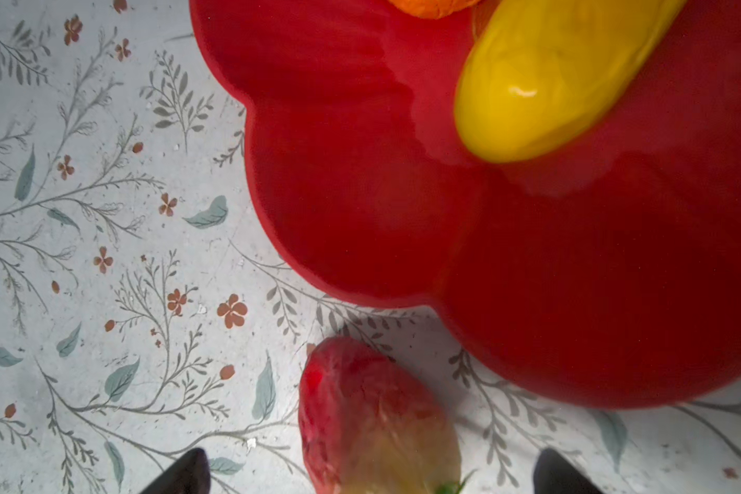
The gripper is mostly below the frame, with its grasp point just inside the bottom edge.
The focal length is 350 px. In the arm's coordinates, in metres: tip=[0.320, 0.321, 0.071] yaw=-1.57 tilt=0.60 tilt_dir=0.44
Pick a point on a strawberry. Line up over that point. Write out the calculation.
Strawberry: at (382, 453)
Going straight down, the gripper lands at: (388, 456)
Error right in the picture ≈ -0.003 m
Error up in the picture ≈ 0.001 m
Picture right, in the arm's axes = (cos(yaw), sin(yaw)) = (cos(-1.57), sin(-1.57)) = (0.001, -1.000)
Picture up, in the arm's axes = (-sin(yaw), cos(yaw)) = (1.000, 0.001)
Move = error right · picture right + error up · picture up = -0.003 · (0.001, -1.000) + 0.001 · (1.000, 0.001) = (0.001, 0.003) m
Goal = tip + move = (0.320, 0.321) + (0.001, 0.003) = (0.321, 0.324) m
Length of the move = √(0.001² + 0.003²) = 0.003 m
Lined up before moving (within 0.02 m)? 0.003 < 0.02, so yes
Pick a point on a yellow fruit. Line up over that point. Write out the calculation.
Yellow fruit: at (580, 22)
Going straight down, the gripper lands at: (388, 456)
Error right in the picture ≈ 0.051 m
Error up in the picture ≈ 0.107 m
Picture right, in the arm's axes = (cos(yaw), sin(yaw)) = (cos(-1.57), sin(-1.57)) = (0.001, -1.000)
Picture up, in the arm's axes = (-sin(yaw), cos(yaw)) = (1.000, 0.001)
Move = error right · picture right + error up · picture up = 0.051 · (0.001, -1.000) + 0.107 · (1.000, 0.001) = (0.107, -0.051) m
Goal = tip + move = (0.320, 0.321) + (0.107, -0.051) = (0.427, 0.270) m
Length of the move = √(0.107² + (-0.051)²) = 0.119 m
Lined up before moving (within 0.02 m)? 0.119 ≥ 0.02, so no
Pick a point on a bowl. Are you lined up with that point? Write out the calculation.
Bowl: at (622, 266)
Going straight down, the gripper lands at: (388, 456)
Error right in the picture ≈ 0.068 m
Error up in the picture ≈ 0.054 m
Picture right, in the arm's axes = (cos(yaw), sin(yaw)) = (cos(-1.57), sin(-1.57)) = (0.001, -1.000)
Picture up, in the arm's axes = (-sin(yaw), cos(yaw)) = (1.000, 0.001)
Move = error right · picture right + error up · picture up = 0.068 · (0.001, -1.000) + 0.054 · (1.000, 0.001) = (0.054, -0.068) m
Goal = tip + move = (0.320, 0.321) + (0.054, -0.068) = (0.374, 0.253) m
Length of the move = √(0.054² + (-0.068)²) = 0.087 m
Lined up (within 0.02 m)? 0.087 ≥ 0.02, so no
